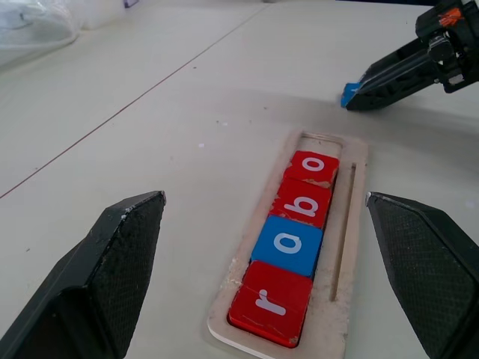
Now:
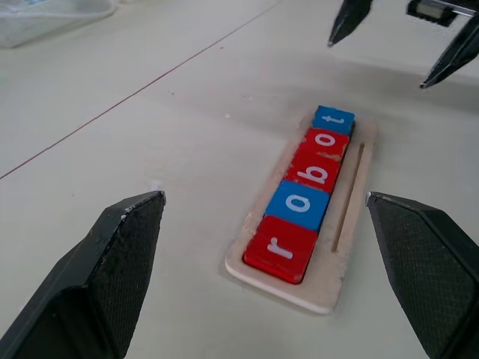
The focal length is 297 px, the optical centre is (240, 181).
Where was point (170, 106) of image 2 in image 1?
[141, 136]
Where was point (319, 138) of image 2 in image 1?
[307, 163]
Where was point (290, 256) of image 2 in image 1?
[282, 312]
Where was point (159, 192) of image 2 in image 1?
on the gripper
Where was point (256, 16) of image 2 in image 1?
[230, 34]
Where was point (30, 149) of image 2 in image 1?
out of view
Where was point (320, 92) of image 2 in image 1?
[302, 111]
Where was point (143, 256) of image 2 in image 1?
on the gripper
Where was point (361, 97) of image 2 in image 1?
[344, 114]
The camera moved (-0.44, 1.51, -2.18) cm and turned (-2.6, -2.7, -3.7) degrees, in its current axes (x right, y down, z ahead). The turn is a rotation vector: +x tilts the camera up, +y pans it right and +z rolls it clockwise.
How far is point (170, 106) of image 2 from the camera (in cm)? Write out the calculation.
In image 1: (141, 136)
Lens distortion: small
Without the rotation = (141, 136) rotated by (2.6, 2.7, 3.7) degrees = (159, 117)
Shift in x = 159 - 170 = -11 px
Pixels from centre = 159 - 240 = -81 px
Depth = (focal length * move right - pixels from centre * move ahead) / shift = (297 * (-0.44) - (-81) * (-2.18)) / (-11) = (-130.68 - 176.58) / (-11) = -307.26 / (-11) = 27.9 cm
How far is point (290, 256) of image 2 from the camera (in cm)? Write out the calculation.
In image 1: (282, 312)
Lens distortion: small
Without the rotation = (282, 312) rotated by (2.6, 2.7, 3.7) degrees = (287, 300)
Shift in y = 300 - 256 = 44 px
Pixels from centre = 300 - 181 = 119 px
Depth = (focal length * move down - pixels from centre * move ahead) / shift = (297 * 1.51 - 119 * (-2.18)) / 44 = (448.47 - (-259.42)) / 44 = 707.89 / 44 = 16.1 cm
